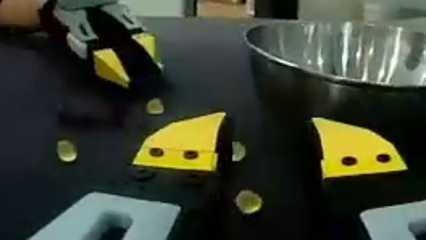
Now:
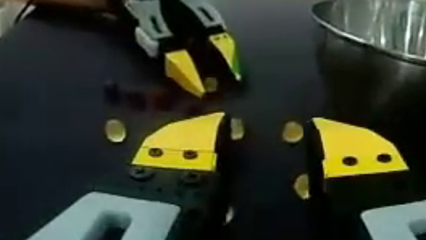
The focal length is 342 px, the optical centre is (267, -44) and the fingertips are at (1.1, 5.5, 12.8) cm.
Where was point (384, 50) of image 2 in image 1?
[318, 74]
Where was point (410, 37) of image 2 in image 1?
[348, 59]
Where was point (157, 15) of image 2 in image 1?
[84, 22]
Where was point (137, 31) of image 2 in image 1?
[69, 36]
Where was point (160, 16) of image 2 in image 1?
[87, 23]
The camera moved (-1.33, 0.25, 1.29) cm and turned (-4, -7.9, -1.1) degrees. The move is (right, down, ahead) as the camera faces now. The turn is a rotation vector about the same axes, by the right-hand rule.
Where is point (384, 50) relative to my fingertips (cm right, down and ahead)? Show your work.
In image 1: (318, 74)
Lens distortion: too large to triangulate
Depth ~ 16.3 cm
Right of the camera ~ 6.0 cm
Down from the camera ~ 4.8 cm
From the fingertips = (right, down, depth) - fingertips = (6.0, 4.8, 16.3) - (1.1, 5.5, 12.8) = (4.9, -0.7, 3.5) cm
Would the fingertips close on that exact spot? no
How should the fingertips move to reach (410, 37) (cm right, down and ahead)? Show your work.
In image 1: (348, 59)
Lens distortion: too large to triangulate
Depth ~ 27.8 cm
Right of the camera ~ 12.7 cm
Down from the camera ~ 7.2 cm
From the fingertips = (right, down, depth) - fingertips = (12.7, 7.2, 27.8) - (1.1, 5.5, 12.8) = (11.6, 1.7, 15.0) cm
Would the fingertips close on that exact spot? no
